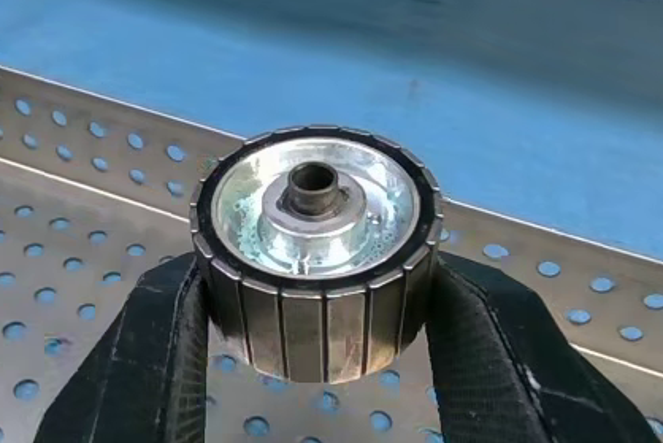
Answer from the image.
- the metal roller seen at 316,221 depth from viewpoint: 8.8 cm
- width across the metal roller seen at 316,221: 3.2 cm
